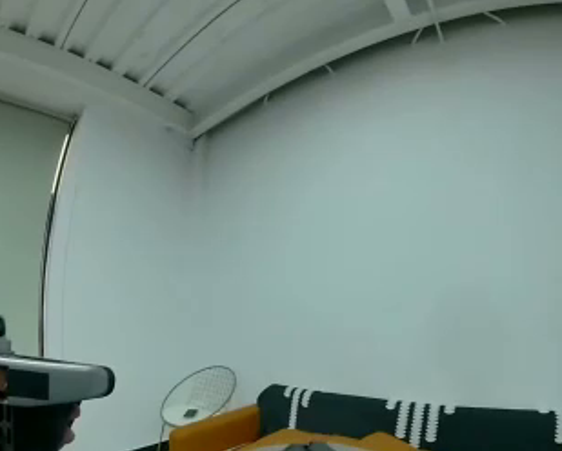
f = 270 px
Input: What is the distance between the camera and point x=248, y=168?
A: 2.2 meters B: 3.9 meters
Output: A
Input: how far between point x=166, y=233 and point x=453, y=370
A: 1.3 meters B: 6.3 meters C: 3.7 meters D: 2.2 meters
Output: D
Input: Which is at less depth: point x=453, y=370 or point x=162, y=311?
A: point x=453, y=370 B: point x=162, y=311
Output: A
